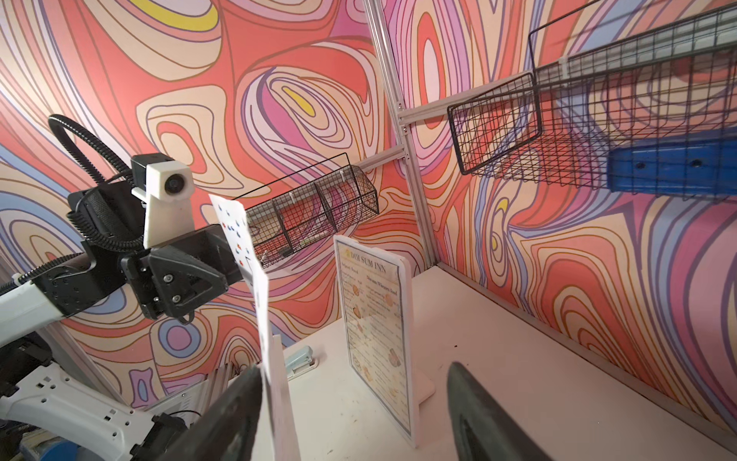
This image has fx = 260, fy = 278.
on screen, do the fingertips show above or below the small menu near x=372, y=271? below
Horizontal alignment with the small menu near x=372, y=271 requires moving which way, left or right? right
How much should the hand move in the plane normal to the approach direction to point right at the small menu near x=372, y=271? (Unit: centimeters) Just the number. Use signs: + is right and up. 2.5, -17.0
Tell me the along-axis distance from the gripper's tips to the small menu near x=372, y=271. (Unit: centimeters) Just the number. 30.6
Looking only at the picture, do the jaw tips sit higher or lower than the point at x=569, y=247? lower
